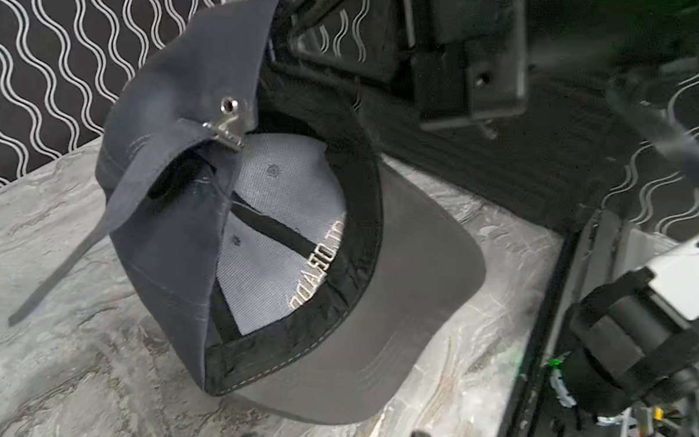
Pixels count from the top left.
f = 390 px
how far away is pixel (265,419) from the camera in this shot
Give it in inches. 14.4 inches
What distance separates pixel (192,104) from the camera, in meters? 0.169 meters
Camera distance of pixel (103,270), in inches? 18.3 inches
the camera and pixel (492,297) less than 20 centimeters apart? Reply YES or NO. NO
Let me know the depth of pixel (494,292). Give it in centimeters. 49.0 centimeters
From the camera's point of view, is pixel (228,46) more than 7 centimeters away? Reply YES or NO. YES
